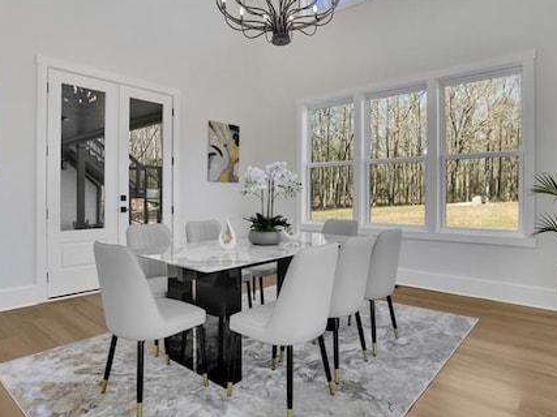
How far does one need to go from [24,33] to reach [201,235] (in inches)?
105

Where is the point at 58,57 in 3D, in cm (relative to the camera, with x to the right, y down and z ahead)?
(-230, -157, 384)

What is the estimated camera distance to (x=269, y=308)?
209 cm

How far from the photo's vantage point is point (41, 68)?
371cm

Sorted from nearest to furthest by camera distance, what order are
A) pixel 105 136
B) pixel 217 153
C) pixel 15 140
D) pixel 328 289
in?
pixel 328 289, pixel 15 140, pixel 105 136, pixel 217 153

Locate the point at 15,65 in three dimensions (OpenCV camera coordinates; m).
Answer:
(-2.54, -1.38, 3.56)

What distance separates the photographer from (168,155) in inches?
191

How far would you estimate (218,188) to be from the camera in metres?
5.49

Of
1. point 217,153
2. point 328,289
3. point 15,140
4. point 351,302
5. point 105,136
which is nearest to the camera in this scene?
point 328,289

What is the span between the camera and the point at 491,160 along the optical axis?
3.97m

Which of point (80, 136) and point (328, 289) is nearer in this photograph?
point (328, 289)

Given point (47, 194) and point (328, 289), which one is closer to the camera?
point (328, 289)

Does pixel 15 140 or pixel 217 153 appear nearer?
pixel 15 140

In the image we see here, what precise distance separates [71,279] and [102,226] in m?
0.64

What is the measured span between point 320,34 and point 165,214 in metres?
3.30

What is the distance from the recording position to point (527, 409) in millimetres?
1928

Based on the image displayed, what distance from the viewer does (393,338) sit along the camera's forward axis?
285cm

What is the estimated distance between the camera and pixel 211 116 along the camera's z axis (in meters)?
5.36

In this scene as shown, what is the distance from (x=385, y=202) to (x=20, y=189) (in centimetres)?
406

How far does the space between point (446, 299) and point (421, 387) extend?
2004 millimetres

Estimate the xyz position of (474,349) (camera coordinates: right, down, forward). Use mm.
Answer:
(1403, 1011, 2659)

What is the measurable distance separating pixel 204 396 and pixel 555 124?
3.88 metres

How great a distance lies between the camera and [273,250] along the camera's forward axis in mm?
2484
